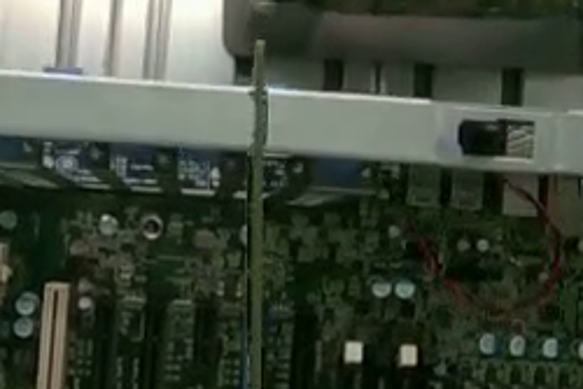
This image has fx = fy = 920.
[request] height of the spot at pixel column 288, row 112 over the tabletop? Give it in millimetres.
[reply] 168
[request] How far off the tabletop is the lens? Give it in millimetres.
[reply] 400
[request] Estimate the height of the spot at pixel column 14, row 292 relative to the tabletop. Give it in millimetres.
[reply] 17
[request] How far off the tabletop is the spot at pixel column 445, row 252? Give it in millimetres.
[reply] 19
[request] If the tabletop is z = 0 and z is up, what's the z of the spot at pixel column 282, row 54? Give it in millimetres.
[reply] 0
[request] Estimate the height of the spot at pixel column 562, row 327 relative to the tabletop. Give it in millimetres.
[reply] 19
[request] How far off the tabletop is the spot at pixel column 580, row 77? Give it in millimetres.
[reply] 0
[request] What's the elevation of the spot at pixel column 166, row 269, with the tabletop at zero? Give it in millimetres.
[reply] 16
